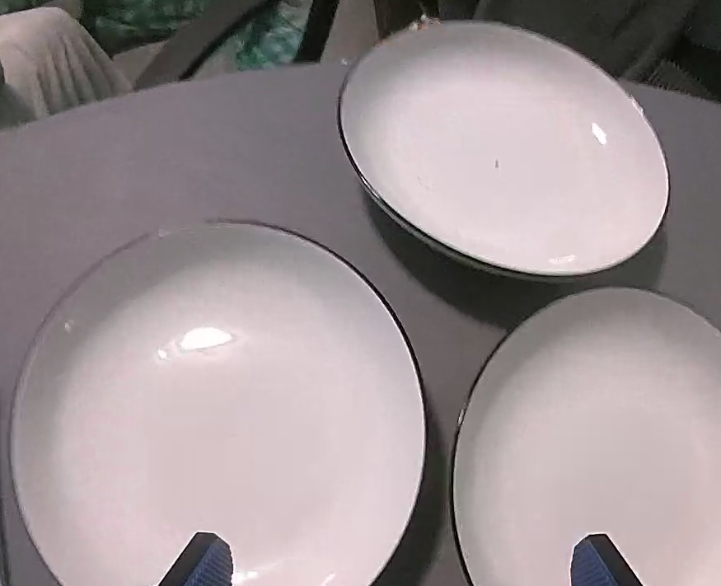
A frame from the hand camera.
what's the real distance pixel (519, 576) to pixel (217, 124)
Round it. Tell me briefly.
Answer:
Looks like 33 centimetres.
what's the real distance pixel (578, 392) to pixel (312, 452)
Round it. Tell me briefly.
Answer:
Looks like 13 centimetres.
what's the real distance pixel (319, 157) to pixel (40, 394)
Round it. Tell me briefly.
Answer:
Looks like 21 centimetres.
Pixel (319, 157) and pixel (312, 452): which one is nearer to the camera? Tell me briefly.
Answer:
That would be pixel (312, 452).
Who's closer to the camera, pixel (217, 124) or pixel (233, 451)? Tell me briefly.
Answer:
I'd say pixel (233, 451).
